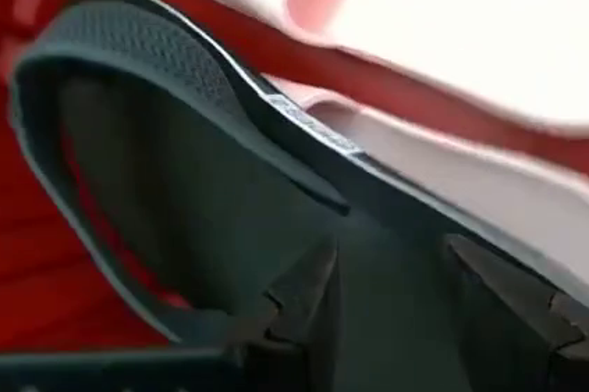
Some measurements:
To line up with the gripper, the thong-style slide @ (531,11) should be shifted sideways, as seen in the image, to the left.
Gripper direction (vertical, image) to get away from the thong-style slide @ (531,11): down.
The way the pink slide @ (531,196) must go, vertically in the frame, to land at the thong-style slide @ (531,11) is up.
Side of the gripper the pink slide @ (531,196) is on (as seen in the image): right
